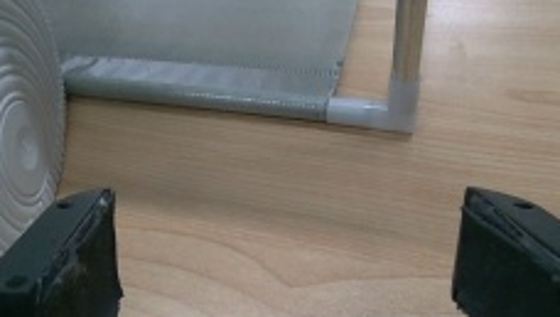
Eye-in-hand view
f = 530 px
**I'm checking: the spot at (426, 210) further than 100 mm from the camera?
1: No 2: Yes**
2

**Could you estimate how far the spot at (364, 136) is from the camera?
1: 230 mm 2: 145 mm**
1

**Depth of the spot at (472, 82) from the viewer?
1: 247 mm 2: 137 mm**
1

